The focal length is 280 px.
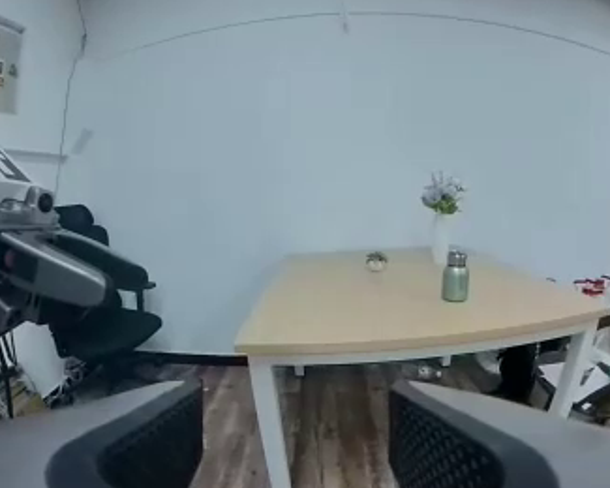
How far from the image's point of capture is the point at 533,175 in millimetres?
1562

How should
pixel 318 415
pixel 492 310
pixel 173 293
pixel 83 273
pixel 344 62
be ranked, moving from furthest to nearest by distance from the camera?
pixel 173 293
pixel 344 62
pixel 318 415
pixel 492 310
pixel 83 273

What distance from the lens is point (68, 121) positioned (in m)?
1.518

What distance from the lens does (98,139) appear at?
5.222 feet

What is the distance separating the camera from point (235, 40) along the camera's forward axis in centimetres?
150.0

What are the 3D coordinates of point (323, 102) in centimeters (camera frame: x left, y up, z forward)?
(-11.0, 81.2, 153.7)

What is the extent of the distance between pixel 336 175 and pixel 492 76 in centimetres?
122.7

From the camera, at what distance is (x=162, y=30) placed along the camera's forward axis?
1.491m

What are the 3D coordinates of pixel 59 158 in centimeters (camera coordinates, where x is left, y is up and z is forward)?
(163.6, 58.5, 149.8)

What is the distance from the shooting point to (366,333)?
0.636 meters

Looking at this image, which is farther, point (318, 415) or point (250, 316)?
point (318, 415)

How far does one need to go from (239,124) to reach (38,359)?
1.818 meters

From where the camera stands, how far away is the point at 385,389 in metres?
1.508

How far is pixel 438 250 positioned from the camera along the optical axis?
1.171 metres

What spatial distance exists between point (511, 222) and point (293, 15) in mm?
1866

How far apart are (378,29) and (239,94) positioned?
932 mm

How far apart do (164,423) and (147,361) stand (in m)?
2.184

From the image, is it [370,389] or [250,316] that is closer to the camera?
[250,316]

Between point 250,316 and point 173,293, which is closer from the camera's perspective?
point 250,316

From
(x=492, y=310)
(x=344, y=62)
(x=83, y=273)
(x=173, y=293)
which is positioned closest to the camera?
(x=83, y=273)

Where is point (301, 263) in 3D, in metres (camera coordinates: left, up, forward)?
(0.018, -0.096, 1.380)

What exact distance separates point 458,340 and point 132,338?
1.500 meters

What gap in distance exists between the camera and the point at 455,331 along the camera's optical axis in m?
0.601
